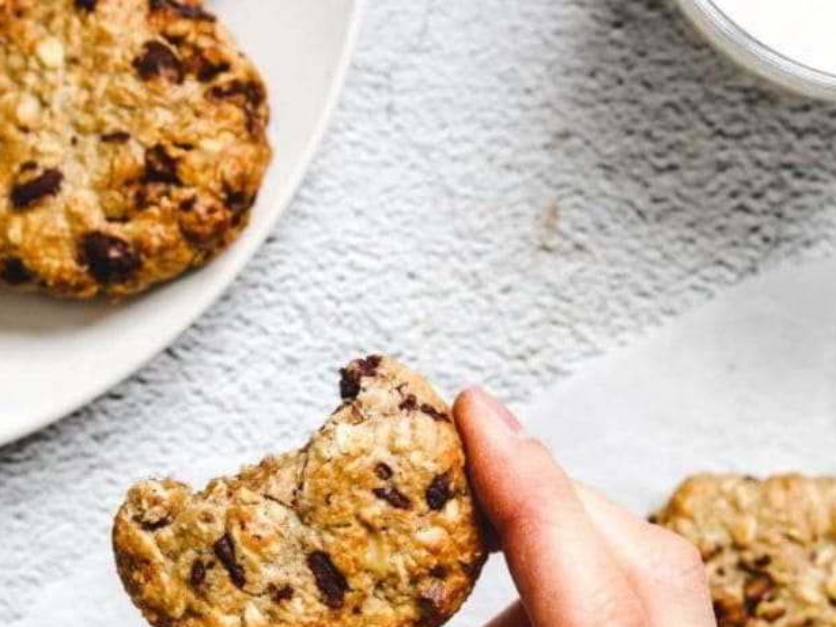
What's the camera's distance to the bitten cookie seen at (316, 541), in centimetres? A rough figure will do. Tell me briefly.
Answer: Looking through the camera, the bitten cookie seen at (316, 541) is about 40 cm away.
